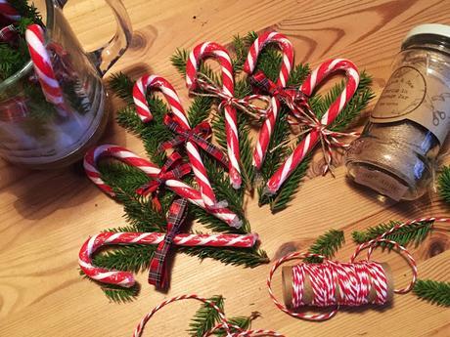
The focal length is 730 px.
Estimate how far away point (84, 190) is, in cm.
55.1
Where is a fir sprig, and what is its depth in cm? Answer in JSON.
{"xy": [396, 235], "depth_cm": 53.1}
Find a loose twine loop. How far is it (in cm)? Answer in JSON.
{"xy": [221, 323], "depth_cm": 51.4}
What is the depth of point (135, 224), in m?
0.539
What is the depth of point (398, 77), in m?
0.521
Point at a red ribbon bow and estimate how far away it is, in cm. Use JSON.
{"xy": [166, 243], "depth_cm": 52.2}
